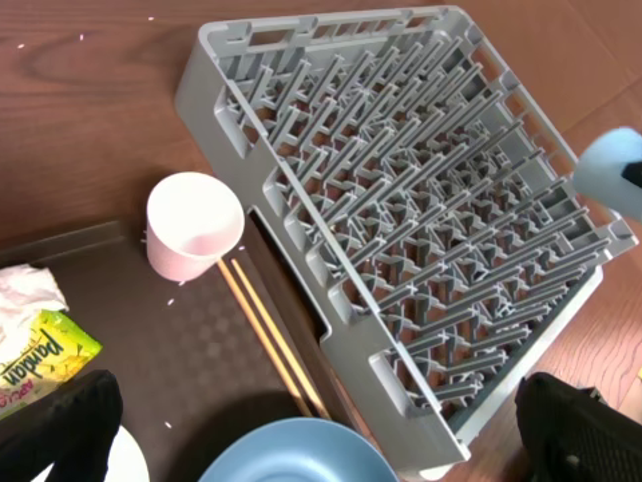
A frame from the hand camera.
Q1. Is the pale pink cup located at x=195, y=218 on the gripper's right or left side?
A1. left

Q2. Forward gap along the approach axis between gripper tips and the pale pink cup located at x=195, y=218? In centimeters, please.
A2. 28.1

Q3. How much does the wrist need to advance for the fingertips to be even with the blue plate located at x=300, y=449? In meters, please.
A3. 0.180

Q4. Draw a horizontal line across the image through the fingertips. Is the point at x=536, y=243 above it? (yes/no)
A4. Yes.

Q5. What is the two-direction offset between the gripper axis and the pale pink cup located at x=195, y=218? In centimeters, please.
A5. left by 11.1 / down by 7.8

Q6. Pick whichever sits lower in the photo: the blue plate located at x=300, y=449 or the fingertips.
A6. The blue plate located at x=300, y=449.

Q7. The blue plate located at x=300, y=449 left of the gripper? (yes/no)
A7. Yes.

